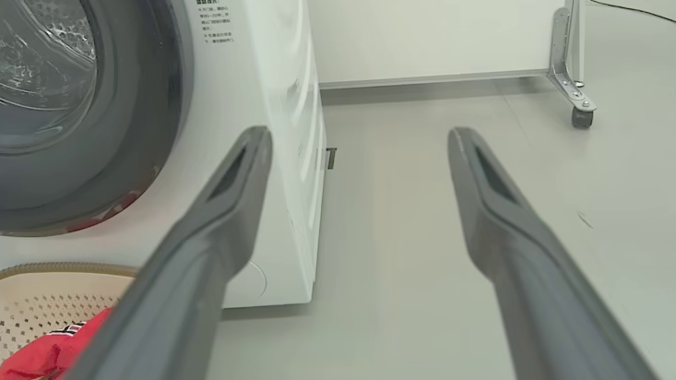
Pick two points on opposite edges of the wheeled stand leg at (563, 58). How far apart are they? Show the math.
Real size ≈ 26.7 cm
Edge pixels: (553, 19), (581, 128)
Size in the image = √((581 - 553)² + (128 - 19)²) = 113 px
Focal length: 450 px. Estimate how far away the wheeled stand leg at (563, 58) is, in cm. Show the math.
Depth = focal length · real size / size in the image = 450 · 26.7 / 113 = 106.3 cm
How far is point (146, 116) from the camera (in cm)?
46.2
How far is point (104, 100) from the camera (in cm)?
48.0
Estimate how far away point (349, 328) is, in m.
0.661
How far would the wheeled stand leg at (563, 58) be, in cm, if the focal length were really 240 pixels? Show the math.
Depth = focal length · real size / size in the image = 240 · 26.7 / 113 = 56.7 cm
